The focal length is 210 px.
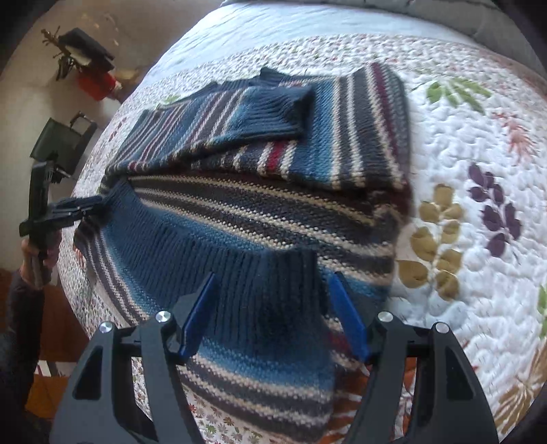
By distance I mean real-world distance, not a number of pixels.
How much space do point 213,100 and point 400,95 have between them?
26.9 cm

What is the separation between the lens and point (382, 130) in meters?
0.14

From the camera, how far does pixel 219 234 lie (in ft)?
0.66

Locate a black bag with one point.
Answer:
[65, 143]

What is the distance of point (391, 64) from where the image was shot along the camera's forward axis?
0.701 ft

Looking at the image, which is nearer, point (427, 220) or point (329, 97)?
point (427, 220)

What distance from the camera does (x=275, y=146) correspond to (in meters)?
0.20

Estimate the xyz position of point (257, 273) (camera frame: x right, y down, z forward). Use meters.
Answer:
(-0.014, 0.037, 0.165)

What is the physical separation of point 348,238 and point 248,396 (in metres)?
0.15

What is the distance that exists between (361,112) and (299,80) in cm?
14.4

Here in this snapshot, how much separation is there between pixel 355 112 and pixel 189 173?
0.677 ft

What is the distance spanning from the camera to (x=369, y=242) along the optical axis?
145mm

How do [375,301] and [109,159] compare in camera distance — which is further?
[109,159]

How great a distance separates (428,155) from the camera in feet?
0.52

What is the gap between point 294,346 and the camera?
5.36 inches

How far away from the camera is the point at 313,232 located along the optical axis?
0.17m

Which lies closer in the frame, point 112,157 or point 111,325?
point 111,325

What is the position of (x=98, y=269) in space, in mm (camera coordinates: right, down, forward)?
(-310, 76, 268)
